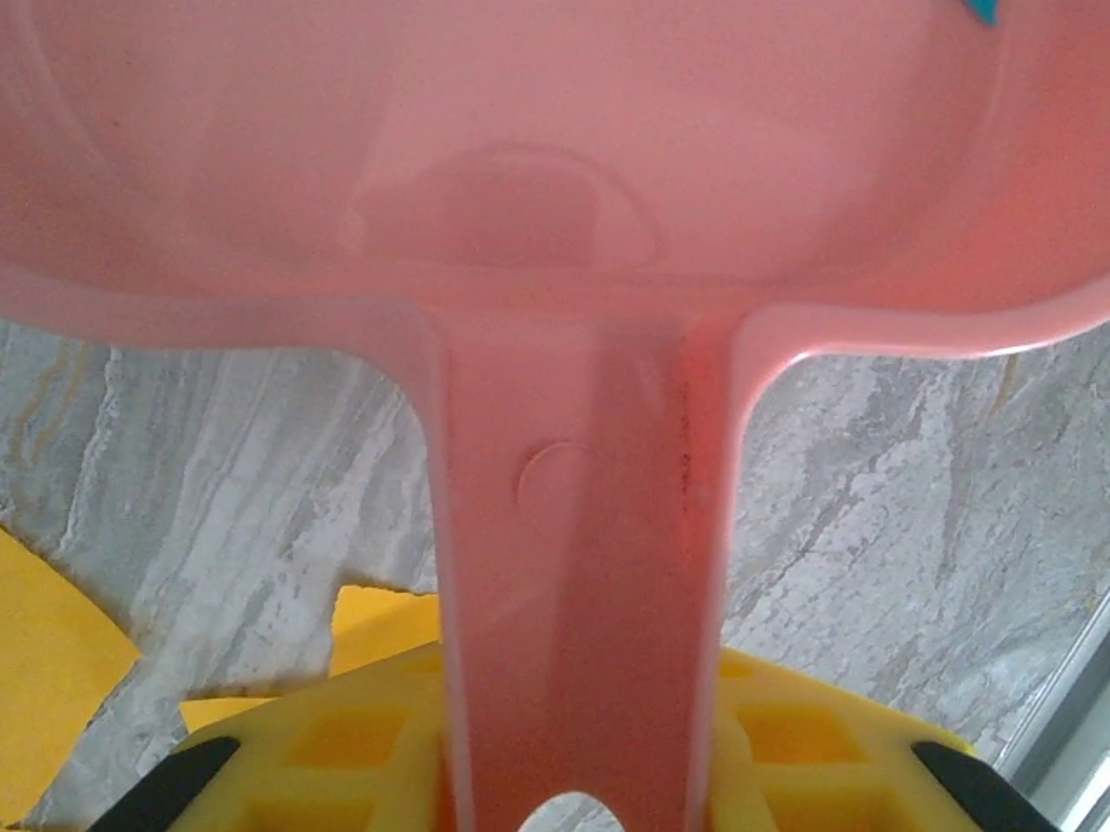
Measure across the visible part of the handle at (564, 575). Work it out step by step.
True size ≈ 2.4 cm
Endpoints: (439, 575), (722, 575)
Size in the image = 722 - 439 = 283 px
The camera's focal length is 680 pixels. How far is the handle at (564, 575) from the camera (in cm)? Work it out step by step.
Depth = focal length · true size / size in the image = 680 · 2.4 / 283 = 5.8 cm
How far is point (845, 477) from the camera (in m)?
0.148
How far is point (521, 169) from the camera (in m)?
0.093
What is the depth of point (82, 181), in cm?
8.0
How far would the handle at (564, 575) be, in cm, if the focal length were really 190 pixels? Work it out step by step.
Depth = focal length · true size / size in the image = 190 · 2.4 / 283 = 1.6 cm
